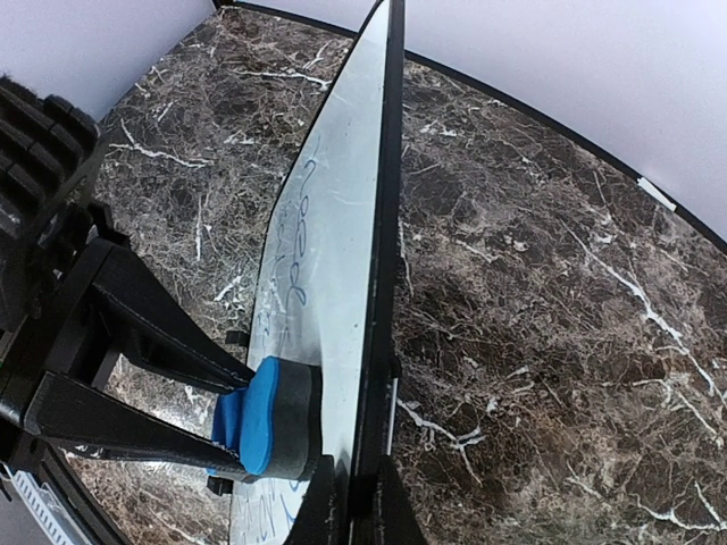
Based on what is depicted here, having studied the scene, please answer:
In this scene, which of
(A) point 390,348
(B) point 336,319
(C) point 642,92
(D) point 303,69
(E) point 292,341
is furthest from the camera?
(D) point 303,69

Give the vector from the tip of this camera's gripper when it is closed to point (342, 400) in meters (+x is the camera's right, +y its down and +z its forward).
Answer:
(-0.003, -0.019, 0.003)

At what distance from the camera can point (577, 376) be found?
331mm

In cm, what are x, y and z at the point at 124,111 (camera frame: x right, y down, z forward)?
(-37.7, -26.7, 52.9)

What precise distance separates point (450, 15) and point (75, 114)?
1.588ft

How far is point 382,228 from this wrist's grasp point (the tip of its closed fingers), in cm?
6.4

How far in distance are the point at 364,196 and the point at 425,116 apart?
38.1 centimetres

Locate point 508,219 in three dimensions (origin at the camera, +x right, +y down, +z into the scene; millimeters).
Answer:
(165, -57, 389)

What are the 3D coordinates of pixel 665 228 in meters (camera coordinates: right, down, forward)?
(0.374, -0.054, 0.361)

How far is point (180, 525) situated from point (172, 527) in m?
0.012

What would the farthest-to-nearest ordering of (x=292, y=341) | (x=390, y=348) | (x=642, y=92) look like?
(x=642, y=92) > (x=292, y=341) > (x=390, y=348)

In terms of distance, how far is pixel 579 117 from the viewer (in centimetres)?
39.9

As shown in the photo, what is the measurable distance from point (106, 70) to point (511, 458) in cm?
80.4

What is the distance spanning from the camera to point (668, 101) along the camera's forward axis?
29.1 centimetres

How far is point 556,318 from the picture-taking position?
1.153 ft

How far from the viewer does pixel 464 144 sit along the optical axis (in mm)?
424

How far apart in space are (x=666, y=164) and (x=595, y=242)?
150 millimetres

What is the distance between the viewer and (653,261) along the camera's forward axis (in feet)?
1.157

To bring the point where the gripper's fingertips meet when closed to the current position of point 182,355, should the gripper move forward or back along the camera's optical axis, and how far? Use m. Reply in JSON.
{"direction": "forward", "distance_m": 0.036}

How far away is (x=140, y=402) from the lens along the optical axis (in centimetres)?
37.6

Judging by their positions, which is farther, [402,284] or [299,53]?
[299,53]

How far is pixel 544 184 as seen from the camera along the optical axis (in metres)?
0.397

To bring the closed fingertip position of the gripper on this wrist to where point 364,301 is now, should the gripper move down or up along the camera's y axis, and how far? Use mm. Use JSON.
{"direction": "up", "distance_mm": 45}

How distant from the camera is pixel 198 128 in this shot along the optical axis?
48.6 cm

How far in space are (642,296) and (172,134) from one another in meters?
0.633

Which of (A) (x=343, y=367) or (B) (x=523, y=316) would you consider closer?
(A) (x=343, y=367)

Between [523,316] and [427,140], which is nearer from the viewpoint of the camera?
[523,316]
